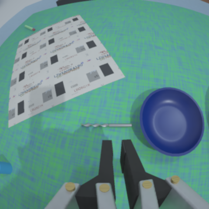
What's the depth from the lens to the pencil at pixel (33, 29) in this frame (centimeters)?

30.7 centimeters

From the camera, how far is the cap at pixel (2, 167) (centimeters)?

11.7 centimeters

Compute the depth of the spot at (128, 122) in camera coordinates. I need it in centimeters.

15.0 centimeters

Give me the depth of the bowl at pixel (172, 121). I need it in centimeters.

13.9 centimeters

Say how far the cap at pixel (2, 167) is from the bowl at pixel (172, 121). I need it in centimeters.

23.5 centimeters

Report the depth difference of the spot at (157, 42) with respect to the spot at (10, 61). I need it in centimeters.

-4.4 centimeters

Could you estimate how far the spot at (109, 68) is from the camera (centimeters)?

19.2 centimeters

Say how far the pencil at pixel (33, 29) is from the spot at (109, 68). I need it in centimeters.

32.3 centimeters

